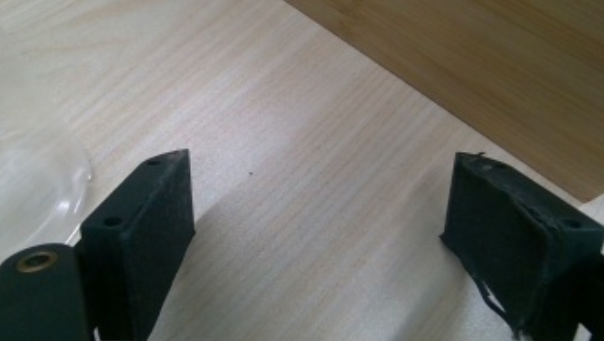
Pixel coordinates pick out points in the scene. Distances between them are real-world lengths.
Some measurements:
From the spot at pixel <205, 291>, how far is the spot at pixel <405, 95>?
84 millimeters
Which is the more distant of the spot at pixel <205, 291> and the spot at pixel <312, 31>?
the spot at pixel <312, 31>
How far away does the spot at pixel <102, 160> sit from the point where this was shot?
114 millimeters
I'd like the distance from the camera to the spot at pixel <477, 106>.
114 millimeters
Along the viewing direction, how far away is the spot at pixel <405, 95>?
127 millimeters
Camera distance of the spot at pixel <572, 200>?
111 millimeters
